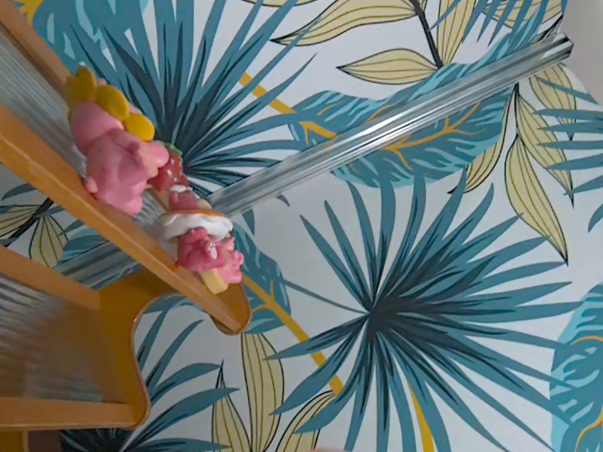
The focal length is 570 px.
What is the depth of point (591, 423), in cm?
73.0
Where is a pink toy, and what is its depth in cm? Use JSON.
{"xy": [125, 160], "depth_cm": 26.6}
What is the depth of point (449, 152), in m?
0.92
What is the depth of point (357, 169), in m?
0.93
